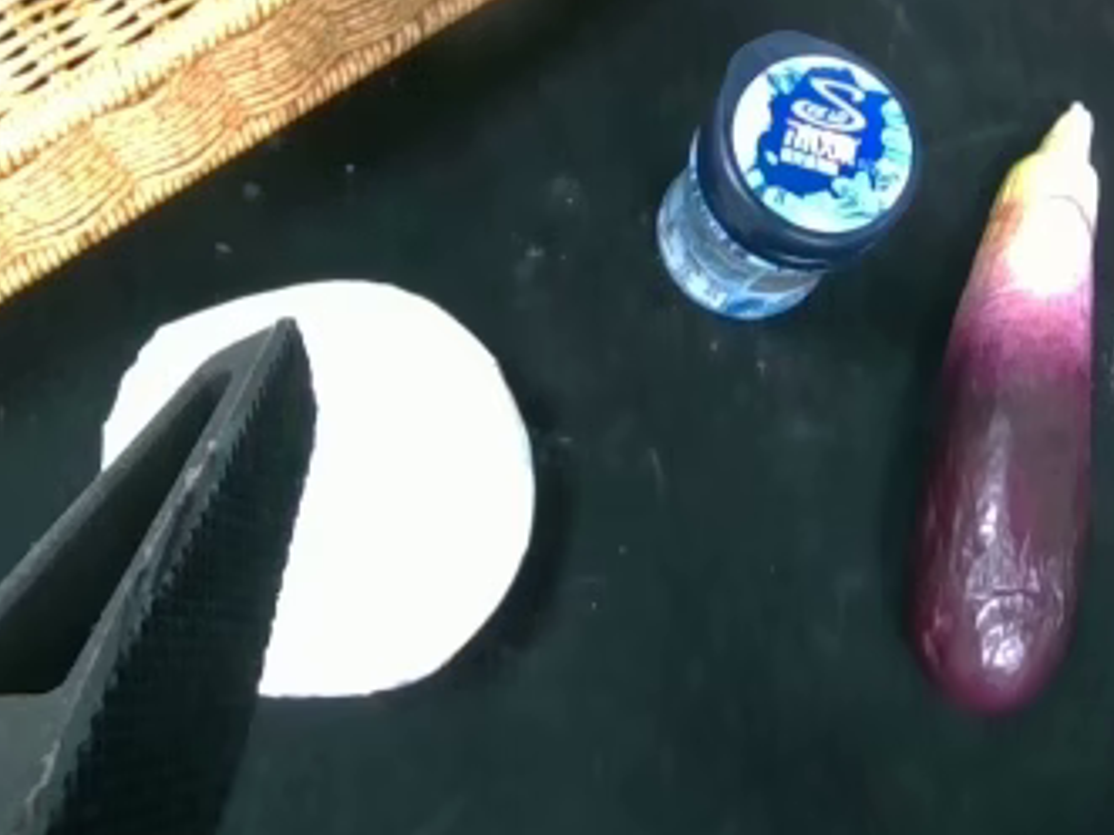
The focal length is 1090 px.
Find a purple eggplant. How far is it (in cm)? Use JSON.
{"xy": [1011, 449], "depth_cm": 26.9}
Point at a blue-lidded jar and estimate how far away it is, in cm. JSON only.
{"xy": [795, 173], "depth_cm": 22.8}
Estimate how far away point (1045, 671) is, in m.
0.266
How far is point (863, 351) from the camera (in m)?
0.306
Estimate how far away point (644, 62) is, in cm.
31.1
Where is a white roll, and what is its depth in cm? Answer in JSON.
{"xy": [395, 479], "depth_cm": 26.9}
